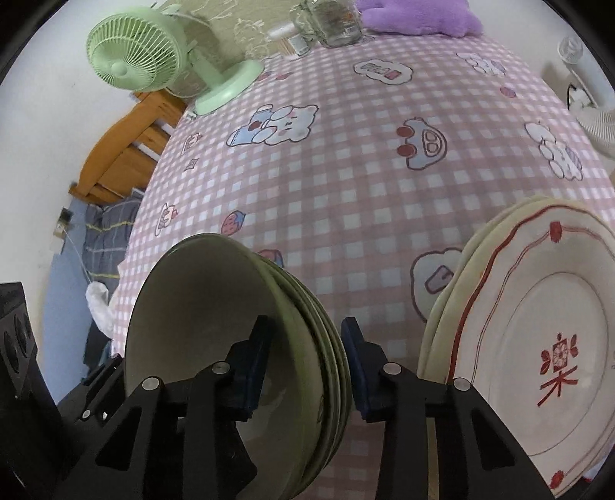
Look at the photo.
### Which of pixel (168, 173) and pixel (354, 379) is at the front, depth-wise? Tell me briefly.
Pixel (354, 379) is closer to the camera.

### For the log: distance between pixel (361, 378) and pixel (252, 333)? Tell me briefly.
I get 4.9 cm.

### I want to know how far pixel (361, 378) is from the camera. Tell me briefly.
7.4 cm, roughly.

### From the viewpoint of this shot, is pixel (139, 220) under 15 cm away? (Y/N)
N

